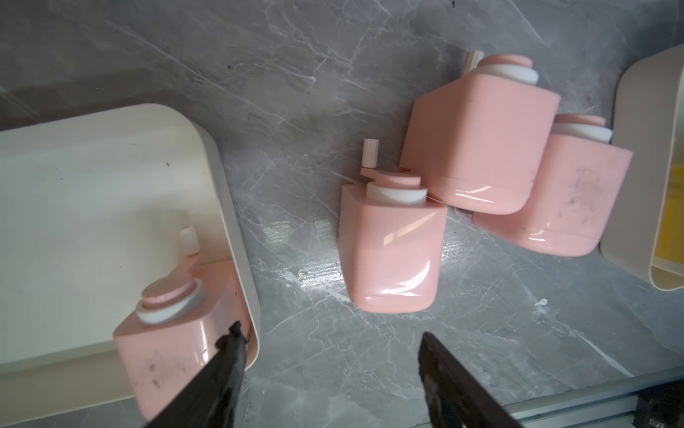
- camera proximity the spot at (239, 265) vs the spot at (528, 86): spot at (528, 86)
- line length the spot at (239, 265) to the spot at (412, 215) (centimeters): 12.4
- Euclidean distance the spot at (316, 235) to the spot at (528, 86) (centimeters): 16.4
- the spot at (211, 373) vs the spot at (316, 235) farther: spot at (316, 235)
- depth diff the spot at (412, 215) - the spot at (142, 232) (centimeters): -6.3
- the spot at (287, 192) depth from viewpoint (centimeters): 19.8
